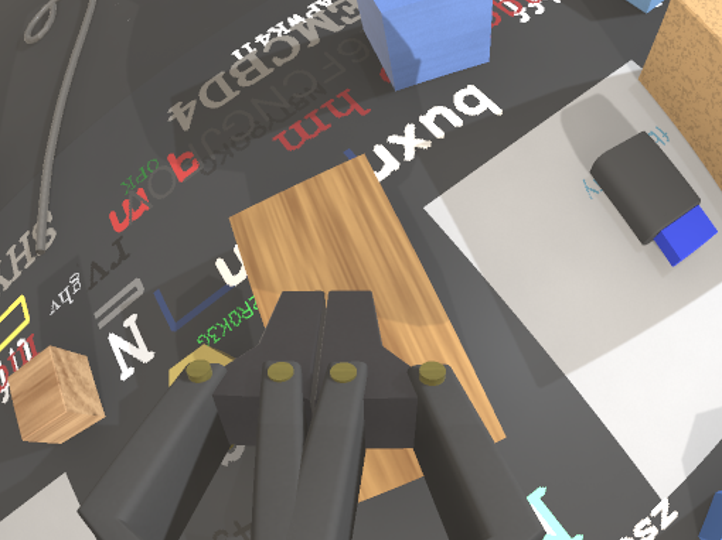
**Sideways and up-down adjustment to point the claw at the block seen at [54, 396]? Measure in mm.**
Left 97 mm, down 38 mm

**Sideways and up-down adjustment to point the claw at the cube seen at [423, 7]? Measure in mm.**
Right 27 mm, up 67 mm

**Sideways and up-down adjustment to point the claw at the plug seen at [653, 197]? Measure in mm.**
Right 99 mm, up 17 mm

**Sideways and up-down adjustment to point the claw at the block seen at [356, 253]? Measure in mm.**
Right 6 mm, up 4 mm

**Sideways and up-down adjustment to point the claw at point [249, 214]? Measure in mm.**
Left 26 mm, up 9 mm

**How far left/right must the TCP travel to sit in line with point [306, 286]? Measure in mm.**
Left 7 mm

